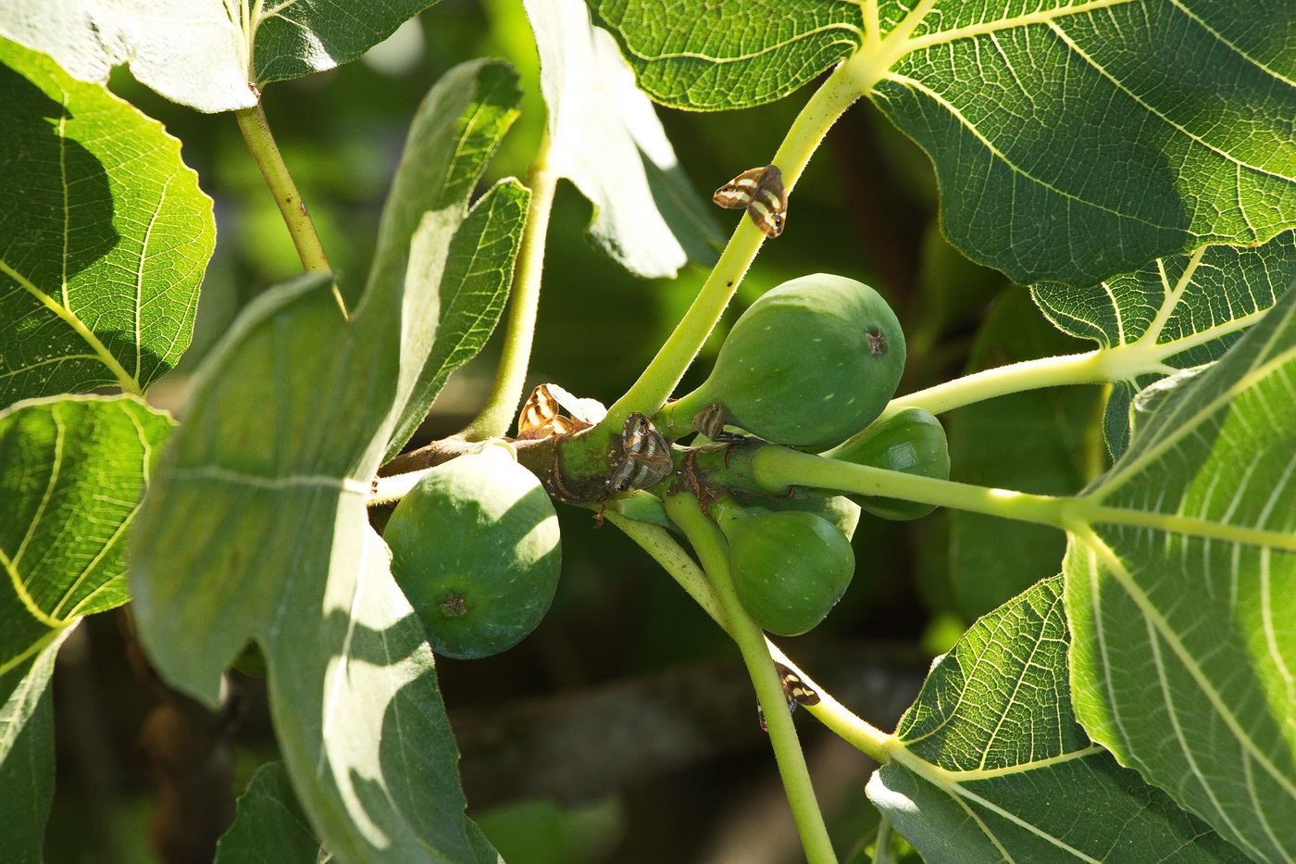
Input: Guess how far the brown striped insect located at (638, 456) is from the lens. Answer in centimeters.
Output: 27.7 cm
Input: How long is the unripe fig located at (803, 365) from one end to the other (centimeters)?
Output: 4.0 cm
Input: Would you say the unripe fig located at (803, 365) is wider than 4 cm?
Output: nope
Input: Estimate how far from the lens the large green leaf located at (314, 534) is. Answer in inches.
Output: 8.9 in
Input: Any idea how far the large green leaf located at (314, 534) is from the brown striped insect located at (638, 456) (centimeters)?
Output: 6.7 cm
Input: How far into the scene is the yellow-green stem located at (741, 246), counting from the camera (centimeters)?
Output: 28.1 cm
